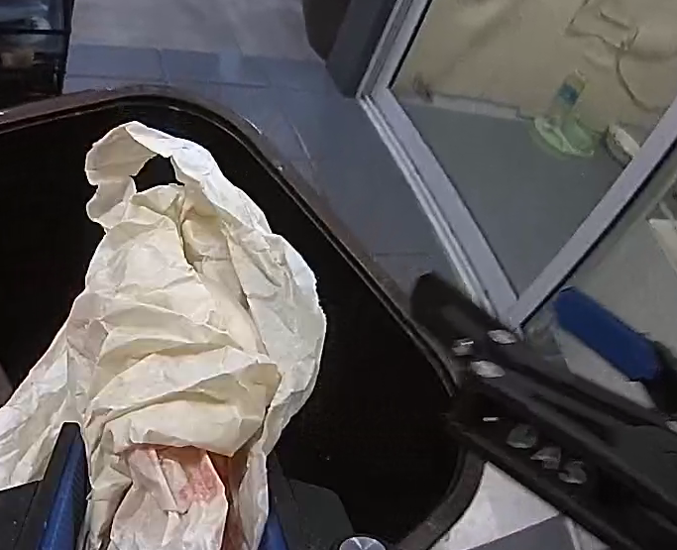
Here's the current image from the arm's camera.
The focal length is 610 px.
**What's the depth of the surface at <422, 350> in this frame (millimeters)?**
roughly 309 millimeters

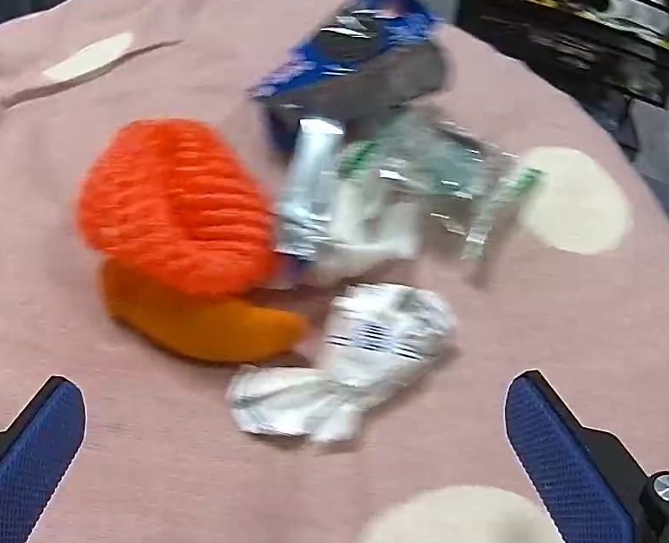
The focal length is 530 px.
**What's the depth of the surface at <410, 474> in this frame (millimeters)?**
roughly 170 millimeters

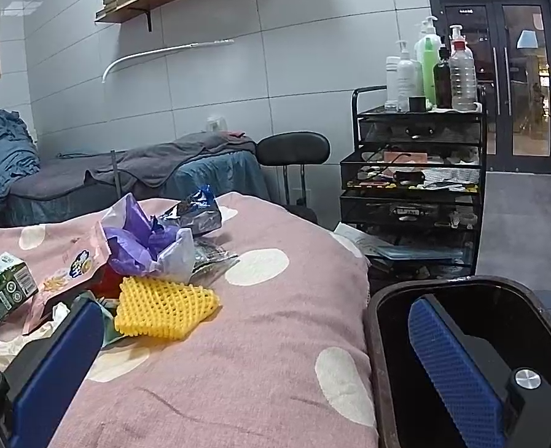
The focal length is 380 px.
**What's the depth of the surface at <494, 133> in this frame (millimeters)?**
roughly 3675 millimeters

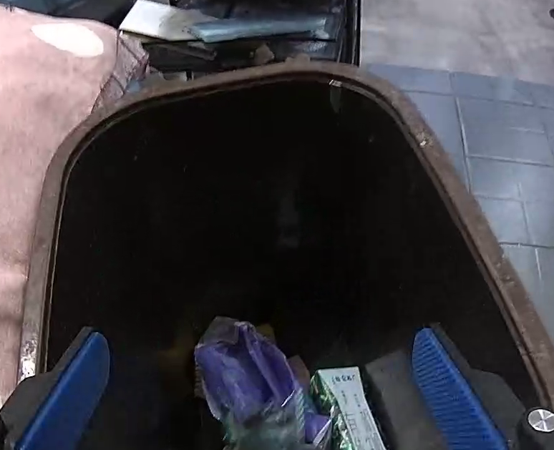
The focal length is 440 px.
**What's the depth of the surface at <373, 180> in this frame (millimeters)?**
roughly 274 millimeters

